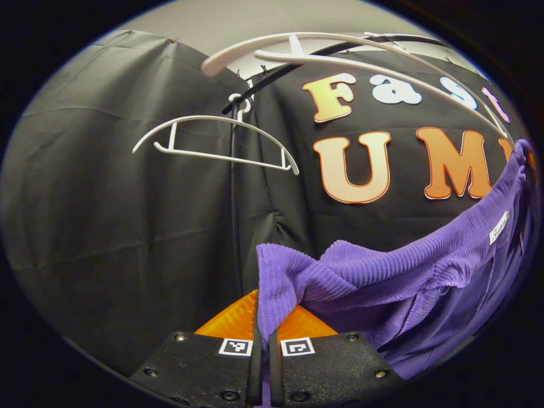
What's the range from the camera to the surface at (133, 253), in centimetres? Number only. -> 33.5
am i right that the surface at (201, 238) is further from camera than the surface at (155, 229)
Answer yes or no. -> Yes.
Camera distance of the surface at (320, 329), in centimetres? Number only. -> 7.8
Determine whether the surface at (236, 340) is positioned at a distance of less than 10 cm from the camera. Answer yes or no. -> Yes.
